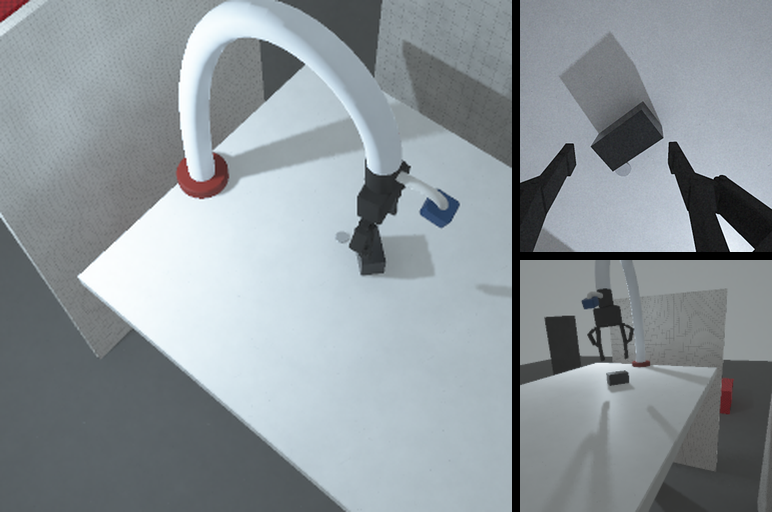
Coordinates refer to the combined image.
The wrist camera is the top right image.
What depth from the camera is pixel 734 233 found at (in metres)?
0.307

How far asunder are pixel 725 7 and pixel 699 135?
13.7cm

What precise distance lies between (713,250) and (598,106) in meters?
0.201

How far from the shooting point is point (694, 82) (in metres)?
0.237

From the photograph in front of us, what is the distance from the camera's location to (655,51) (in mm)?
227

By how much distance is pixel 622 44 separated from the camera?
0.740 ft

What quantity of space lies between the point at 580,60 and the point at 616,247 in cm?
27.2

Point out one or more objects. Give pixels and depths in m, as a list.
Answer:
- coin (624, 170): 0.275 m
- block (628, 137): 0.220 m

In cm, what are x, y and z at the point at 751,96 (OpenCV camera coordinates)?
(11.7, -3.3, 24.1)

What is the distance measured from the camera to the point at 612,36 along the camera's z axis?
223mm

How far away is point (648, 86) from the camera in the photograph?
0.787ft

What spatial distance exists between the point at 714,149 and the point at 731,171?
0.127ft

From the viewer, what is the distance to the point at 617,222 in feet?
1.005

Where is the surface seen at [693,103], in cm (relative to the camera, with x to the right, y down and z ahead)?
(5.3, -2.6, 24.5)

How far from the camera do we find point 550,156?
273 mm

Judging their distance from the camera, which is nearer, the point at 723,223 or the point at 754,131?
the point at 754,131
